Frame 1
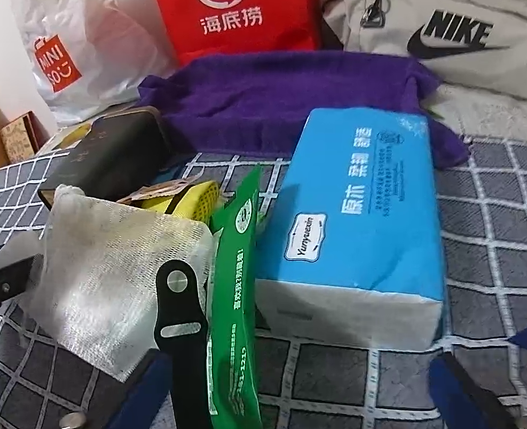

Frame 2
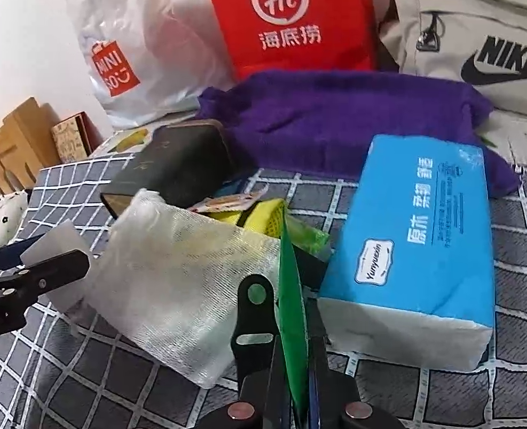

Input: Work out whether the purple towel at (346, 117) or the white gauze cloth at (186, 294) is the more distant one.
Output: The purple towel
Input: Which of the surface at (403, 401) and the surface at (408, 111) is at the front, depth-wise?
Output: The surface at (403, 401)
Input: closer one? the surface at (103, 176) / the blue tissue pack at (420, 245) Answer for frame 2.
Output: The blue tissue pack at (420, 245)
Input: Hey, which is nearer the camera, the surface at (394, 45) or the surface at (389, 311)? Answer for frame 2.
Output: The surface at (389, 311)
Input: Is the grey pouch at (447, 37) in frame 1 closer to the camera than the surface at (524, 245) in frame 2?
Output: No
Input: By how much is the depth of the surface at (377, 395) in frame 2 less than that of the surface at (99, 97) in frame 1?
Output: 32.3 centimetres
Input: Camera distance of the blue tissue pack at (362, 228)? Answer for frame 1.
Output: Approximately 14.3 centimetres
